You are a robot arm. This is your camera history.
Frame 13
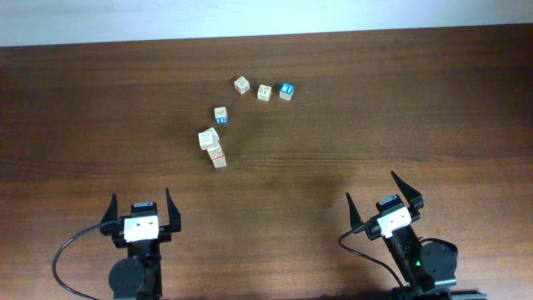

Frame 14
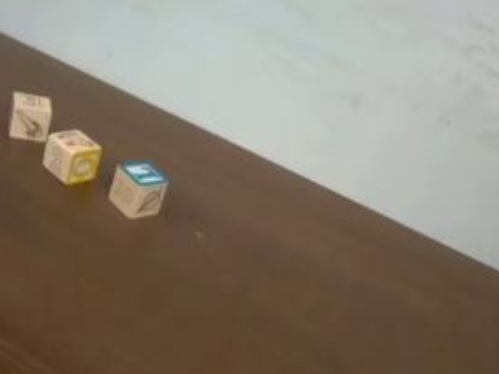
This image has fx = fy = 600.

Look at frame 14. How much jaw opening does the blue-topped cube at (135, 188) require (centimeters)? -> Approximately 3.9 centimeters.
